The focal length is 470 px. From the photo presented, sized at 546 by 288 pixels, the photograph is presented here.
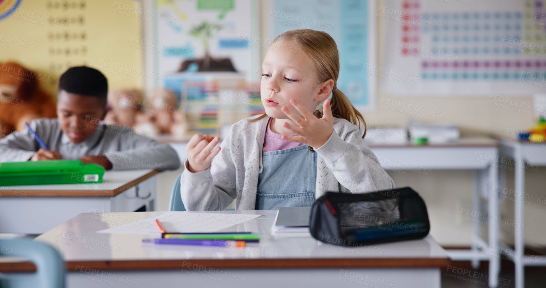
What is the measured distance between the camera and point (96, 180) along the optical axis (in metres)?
1.51

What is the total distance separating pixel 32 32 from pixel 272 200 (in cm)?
262

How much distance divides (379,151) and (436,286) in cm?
193

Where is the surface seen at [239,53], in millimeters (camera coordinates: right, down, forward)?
(-222, -600, 3139)

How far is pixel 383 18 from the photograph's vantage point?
3.07 meters

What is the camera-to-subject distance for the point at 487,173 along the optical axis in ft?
9.00

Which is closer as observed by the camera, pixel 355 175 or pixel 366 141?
pixel 355 175

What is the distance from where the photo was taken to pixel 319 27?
3090 millimetres

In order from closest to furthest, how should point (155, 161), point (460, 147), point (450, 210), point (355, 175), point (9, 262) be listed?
1. point (9, 262)
2. point (355, 175)
3. point (155, 161)
4. point (460, 147)
5. point (450, 210)

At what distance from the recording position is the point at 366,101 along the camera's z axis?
312cm

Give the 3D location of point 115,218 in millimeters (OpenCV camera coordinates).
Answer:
(-344, 162, 1032)

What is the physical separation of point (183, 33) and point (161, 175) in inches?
38.3

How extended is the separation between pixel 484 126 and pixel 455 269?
933mm

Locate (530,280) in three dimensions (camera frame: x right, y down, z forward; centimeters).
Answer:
(147, 77, 269)

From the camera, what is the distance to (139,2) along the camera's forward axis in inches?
124

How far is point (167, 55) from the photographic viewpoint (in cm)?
316

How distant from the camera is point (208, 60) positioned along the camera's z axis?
3.15m

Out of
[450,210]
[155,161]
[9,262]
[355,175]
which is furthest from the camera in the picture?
[450,210]

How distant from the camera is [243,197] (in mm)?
1293

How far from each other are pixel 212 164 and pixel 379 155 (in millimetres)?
1459

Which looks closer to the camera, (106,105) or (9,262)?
(9,262)

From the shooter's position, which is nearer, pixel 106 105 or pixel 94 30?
pixel 106 105

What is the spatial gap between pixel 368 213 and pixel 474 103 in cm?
255
